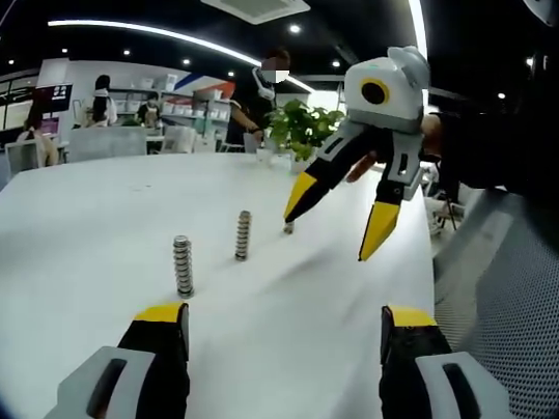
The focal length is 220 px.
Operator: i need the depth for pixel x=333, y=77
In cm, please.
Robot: about 428.1 centimeters
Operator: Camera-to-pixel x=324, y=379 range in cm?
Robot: about 11.6 centimeters
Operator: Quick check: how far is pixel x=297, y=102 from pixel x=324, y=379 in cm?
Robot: about 95.2 centimeters
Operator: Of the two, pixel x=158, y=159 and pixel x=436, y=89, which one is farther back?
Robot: pixel x=436, y=89
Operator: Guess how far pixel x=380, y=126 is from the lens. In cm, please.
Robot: about 19.7 centimeters
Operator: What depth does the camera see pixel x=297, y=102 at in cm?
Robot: about 86.9 centimeters
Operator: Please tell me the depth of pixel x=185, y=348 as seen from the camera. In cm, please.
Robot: about 8.1 centimeters
